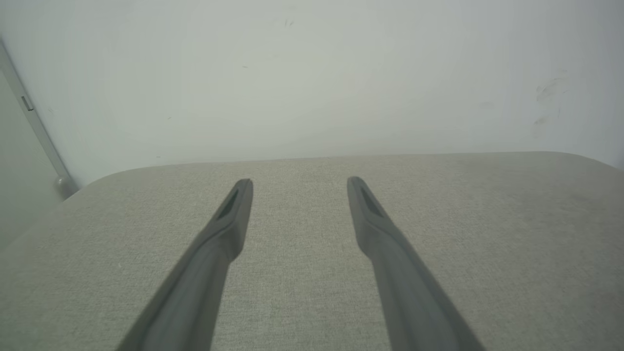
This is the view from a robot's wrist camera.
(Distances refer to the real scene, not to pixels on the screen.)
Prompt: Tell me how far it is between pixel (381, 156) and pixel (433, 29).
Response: around 33.8 cm

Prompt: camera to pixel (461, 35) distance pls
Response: around 56.1 cm

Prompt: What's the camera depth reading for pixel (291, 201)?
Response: around 34.5 cm

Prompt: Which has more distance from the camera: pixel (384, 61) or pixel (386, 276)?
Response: pixel (384, 61)

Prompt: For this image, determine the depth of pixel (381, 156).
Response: around 49.4 cm

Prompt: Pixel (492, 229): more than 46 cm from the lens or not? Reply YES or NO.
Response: NO

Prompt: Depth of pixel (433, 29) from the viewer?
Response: around 55.2 cm

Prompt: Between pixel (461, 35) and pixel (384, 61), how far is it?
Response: around 19.6 cm

